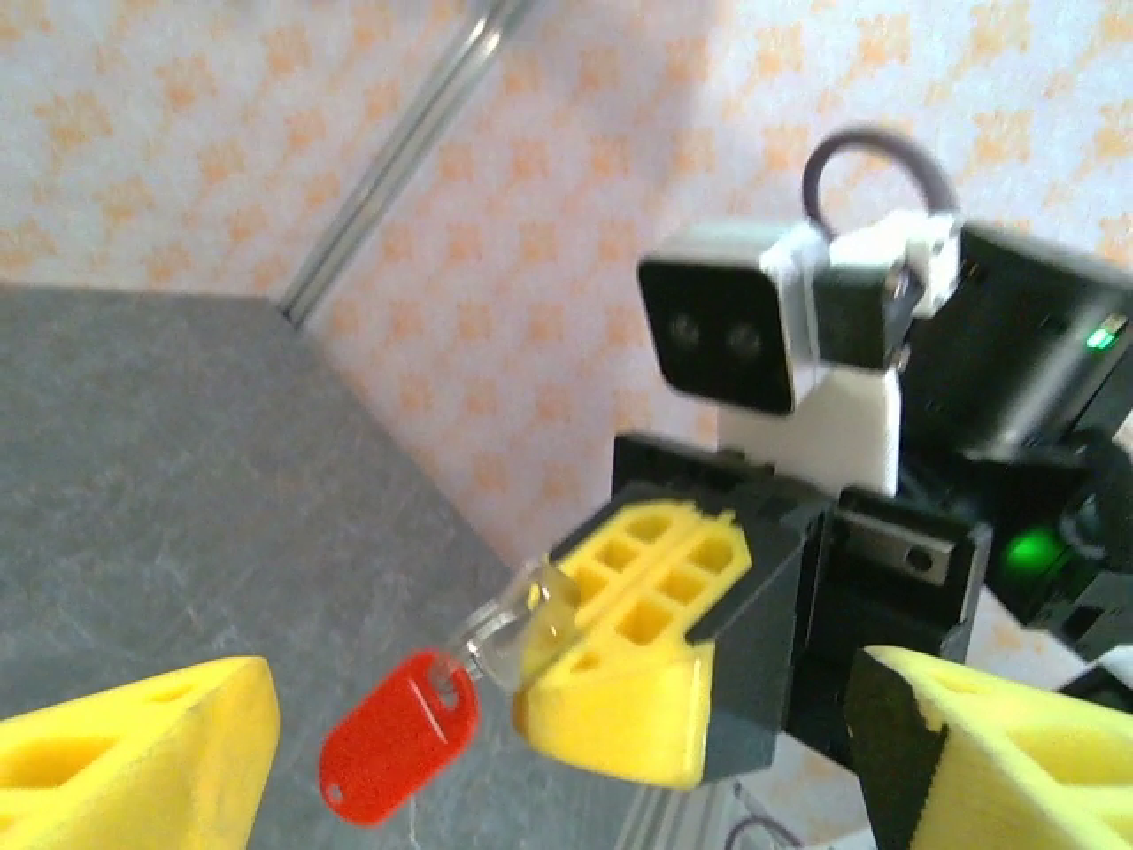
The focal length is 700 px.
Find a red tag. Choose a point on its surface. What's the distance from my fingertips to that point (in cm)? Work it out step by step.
Where the fingertips would meet: at (566, 684), depth ~ 9.4 cm
Red tag: at (408, 730), depth ~ 13.0 cm
Ahead = object depth - fingertip depth = 13.0 - 9.4 = 3.6 cm
Right of the fingertips ~ -2.9 cm
Down from the fingertips ~ 2.2 cm
Straight-line distance = sqrt(ahead**2 + right**2 + down**2) = sqrt(3.6**2 + (-2.9)**2 + 2.2**2) = 5.1 cm
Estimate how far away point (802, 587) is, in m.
0.172
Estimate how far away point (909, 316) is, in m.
0.156
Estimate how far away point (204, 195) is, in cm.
68.8
